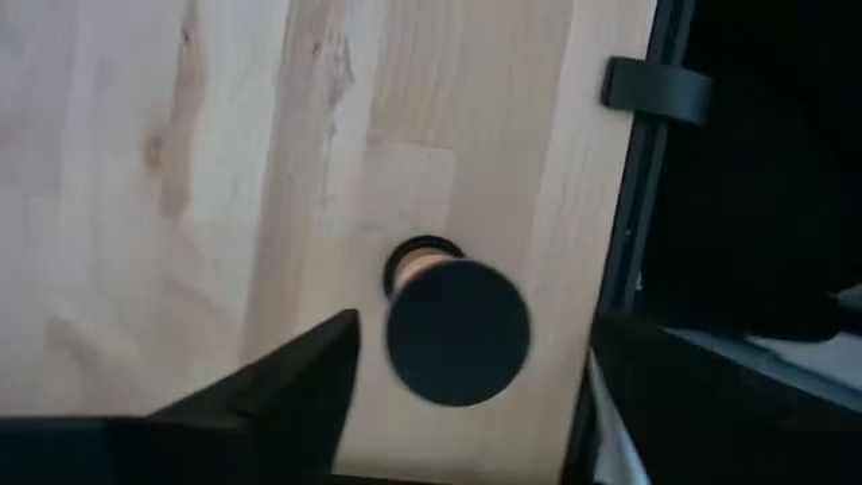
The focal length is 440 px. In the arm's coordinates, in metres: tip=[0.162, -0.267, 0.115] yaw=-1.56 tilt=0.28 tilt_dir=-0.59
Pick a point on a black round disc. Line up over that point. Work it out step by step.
Black round disc: pixel (458, 336)
Where the gripper would land: (457, 303)
Offset right in the picture ≈ 0.000 m
Offset up in the picture ≈ -0.010 m
Picture right, in the arm's axes = (cos(yaw), sin(yaw)) = (cos(-1.56), sin(-1.56)) = (0.011, -1.000)
Picture up, in the arm's axes = (-sin(yaw), cos(yaw)) = (1.000, 0.011)
Move = offset right · picture right + offset up · picture up = 0.000 · (0.011, -1.000) + (-0.010) · (1.000, 0.011) = (-0.010, 0.000) m
Target = tip + move = (0.162, -0.267) + (-0.010, 0.000) = (0.152, -0.267) m
Length of the move = √((-0.010)² + 0.000²) = 0.010 m
Already lined up (within 0.02 m)? 0.010 < 0.02, so yes
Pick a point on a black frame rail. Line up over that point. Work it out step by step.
Black frame rail: pixel (633, 202)
Where the gripper would land: (457, 303)
Offset right in the picture ≈ 0.115 m
Offset up in the picture ≈ 0.027 m
Picture right, in the arm's axes = (cos(yaw), sin(yaw)) = (cos(-1.56), sin(-1.56)) = (0.011, -1.000)
Picture up, in the arm's axes = (-sin(yaw), cos(yaw)) = (1.000, 0.011)
Move = offset right · picture right + offset up · picture up = 0.115 · (0.011, -1.000) + 0.027 · (1.000, 0.011) = (0.028, -0.115) m
Target = tip + move = (0.162, -0.267) + (0.028, -0.115) = (0.190, -0.382) m
Length of the move = √(0.028² + (-0.115)²) = 0.118 m
Already lined up (within 0.02 m)? 0.118 ≥ 0.02, so no
